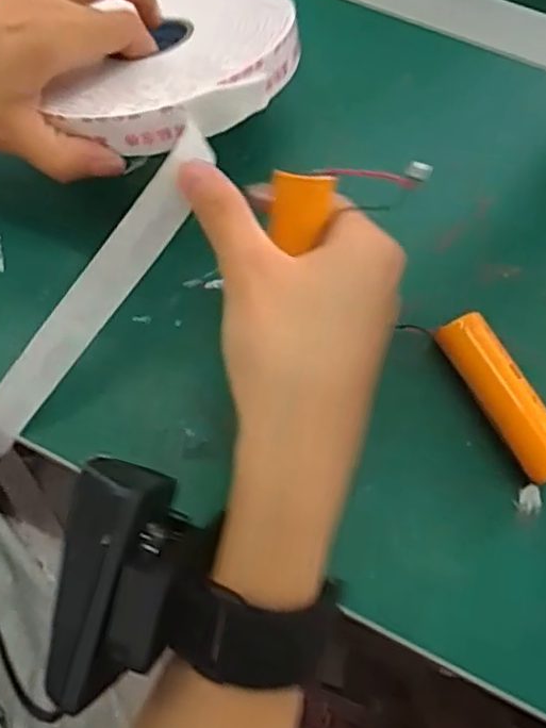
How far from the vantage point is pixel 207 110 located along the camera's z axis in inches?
10.25

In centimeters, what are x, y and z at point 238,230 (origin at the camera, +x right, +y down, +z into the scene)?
(-1.3, -4.8, 23.3)

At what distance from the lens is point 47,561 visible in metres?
0.446

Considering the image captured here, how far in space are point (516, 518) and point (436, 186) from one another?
15.8 centimetres

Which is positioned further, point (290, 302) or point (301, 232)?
point (301, 232)

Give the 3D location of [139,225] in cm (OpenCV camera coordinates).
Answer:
(-5.1, -5.5, 25.6)

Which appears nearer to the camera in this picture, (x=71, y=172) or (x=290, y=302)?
(x=290, y=302)

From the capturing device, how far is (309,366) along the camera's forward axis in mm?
220

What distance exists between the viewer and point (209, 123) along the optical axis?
10.42 inches

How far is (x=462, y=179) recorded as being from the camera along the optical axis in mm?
356

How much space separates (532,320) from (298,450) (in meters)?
0.163

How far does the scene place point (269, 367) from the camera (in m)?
0.221

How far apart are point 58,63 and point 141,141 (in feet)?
0.147

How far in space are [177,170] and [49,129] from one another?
0.207ft

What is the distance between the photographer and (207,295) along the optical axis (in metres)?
0.328

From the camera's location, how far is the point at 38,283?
1.121ft

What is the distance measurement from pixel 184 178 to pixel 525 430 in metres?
0.173

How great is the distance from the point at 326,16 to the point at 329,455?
0.922 feet

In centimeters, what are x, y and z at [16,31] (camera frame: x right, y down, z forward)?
(-10.1, -13.2, 24.6)

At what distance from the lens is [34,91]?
25.5 cm
